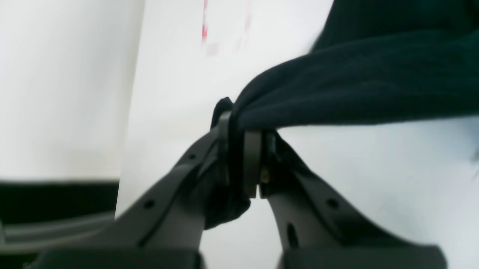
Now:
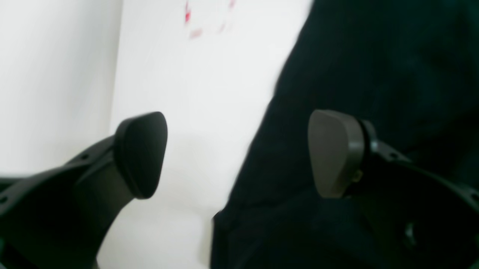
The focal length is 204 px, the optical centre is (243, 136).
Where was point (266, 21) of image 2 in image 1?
[279, 36]
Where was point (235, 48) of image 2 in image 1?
[249, 61]
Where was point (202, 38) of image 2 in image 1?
[217, 50]
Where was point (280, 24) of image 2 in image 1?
[293, 38]
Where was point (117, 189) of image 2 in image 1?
on the gripper
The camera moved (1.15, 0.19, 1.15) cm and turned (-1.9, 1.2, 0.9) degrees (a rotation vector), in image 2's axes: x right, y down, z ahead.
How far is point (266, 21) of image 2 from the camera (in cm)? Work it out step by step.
Match in image 1: (279, 36)
Lens distortion: small
Corrected for the turn = (279, 36) rotated by (1.9, -1.2, -0.9) degrees = (274, 27)
Parallax in x = 274 - 266 = 8 px, too small to triangulate
Depth ≈ 26.4 cm
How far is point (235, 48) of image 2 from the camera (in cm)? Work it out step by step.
Match in image 1: (249, 61)
Lens distortion: small
Corrected for the turn = (249, 61) rotated by (1.9, -1.2, -0.9) degrees = (244, 53)
Parallax in x = 244 - 235 = 9 px, too small to triangulate
Depth ≈ 27.9 cm
